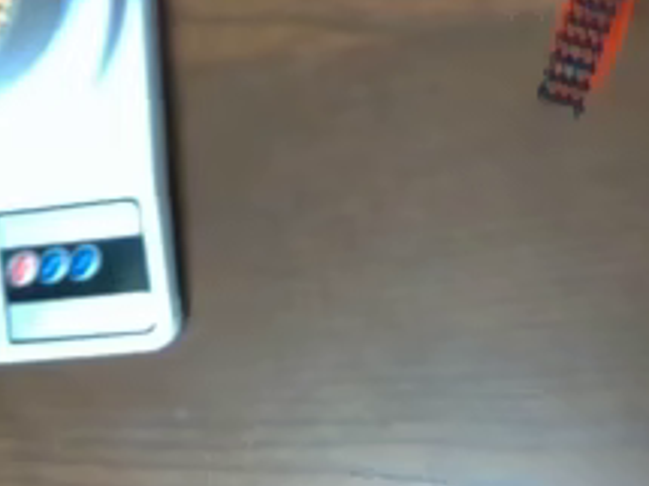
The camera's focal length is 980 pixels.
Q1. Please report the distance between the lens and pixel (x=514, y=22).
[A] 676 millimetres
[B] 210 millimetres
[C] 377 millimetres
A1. C

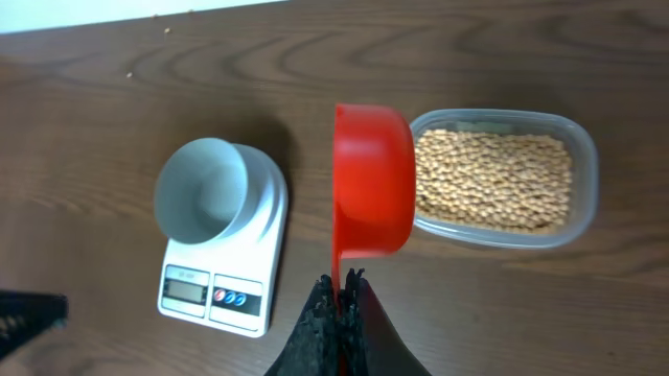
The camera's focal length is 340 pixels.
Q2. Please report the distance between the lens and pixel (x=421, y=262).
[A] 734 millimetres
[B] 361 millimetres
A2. B

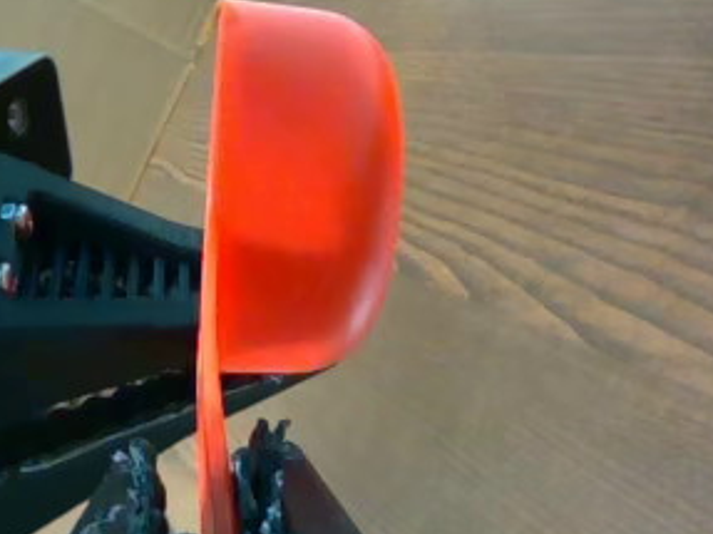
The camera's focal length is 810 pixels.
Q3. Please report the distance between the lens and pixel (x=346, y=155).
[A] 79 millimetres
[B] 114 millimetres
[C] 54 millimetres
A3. B

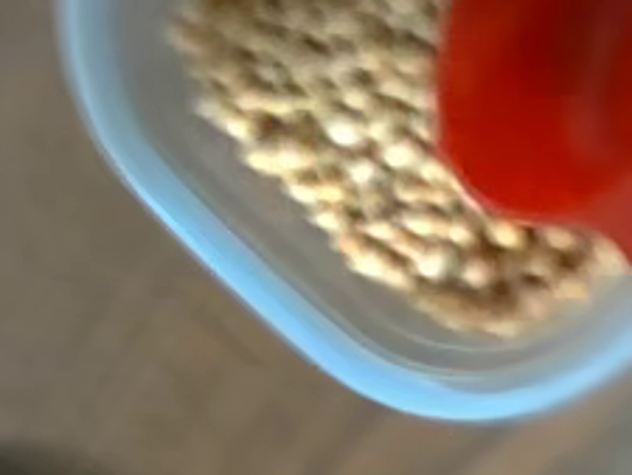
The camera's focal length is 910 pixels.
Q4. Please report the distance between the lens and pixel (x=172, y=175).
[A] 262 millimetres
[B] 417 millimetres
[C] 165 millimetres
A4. C

